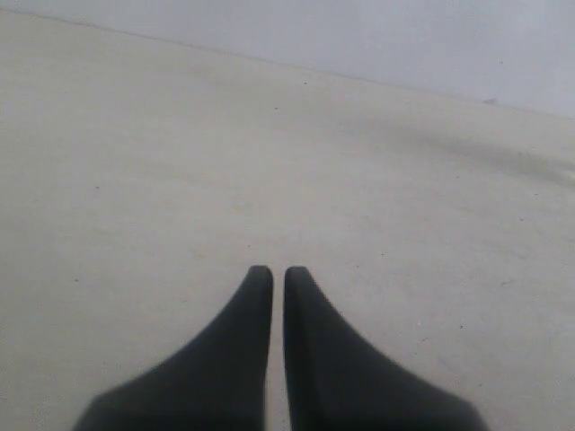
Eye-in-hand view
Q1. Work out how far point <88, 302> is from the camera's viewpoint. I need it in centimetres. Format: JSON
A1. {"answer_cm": 29.9}

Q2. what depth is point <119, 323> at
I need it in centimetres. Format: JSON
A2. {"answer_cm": 29.1}

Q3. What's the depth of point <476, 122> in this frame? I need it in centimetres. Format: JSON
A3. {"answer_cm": 64.6}

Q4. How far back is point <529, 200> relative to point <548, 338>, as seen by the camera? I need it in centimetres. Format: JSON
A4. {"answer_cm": 15.4}

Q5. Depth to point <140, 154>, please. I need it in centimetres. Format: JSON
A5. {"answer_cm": 43.4}

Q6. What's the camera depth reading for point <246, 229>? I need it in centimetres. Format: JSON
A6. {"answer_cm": 38.2}

